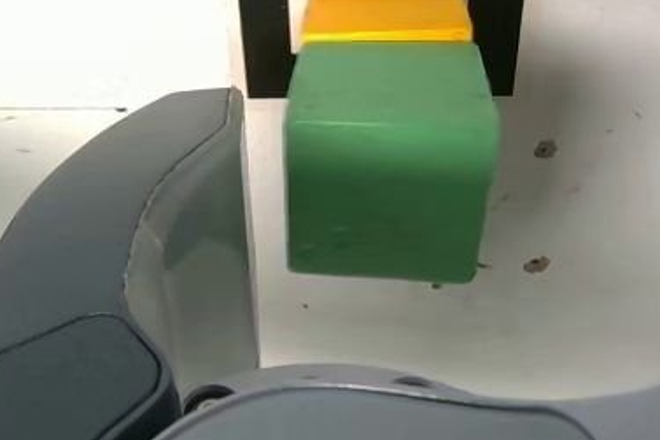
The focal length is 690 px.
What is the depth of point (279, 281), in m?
0.311
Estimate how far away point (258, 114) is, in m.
0.268
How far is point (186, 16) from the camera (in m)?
0.252
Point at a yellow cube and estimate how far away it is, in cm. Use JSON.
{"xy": [412, 7], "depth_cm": 17.1}
